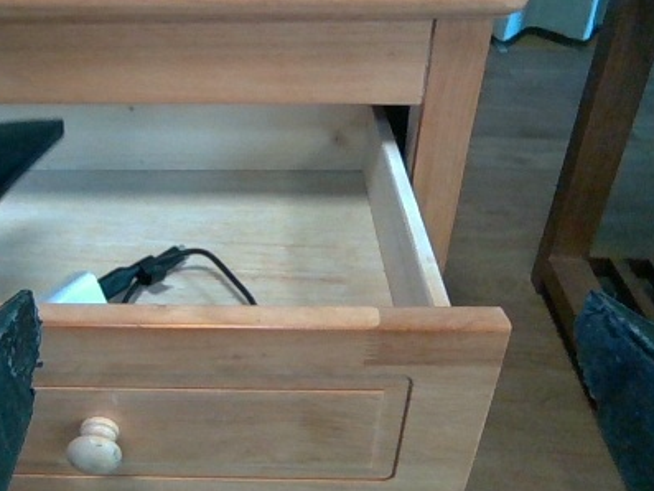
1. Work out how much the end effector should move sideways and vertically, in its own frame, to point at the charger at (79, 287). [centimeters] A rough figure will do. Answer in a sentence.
Shift 10 cm left and 17 cm down.
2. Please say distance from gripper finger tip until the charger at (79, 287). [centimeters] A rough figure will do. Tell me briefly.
Around 28 cm, I'd say.
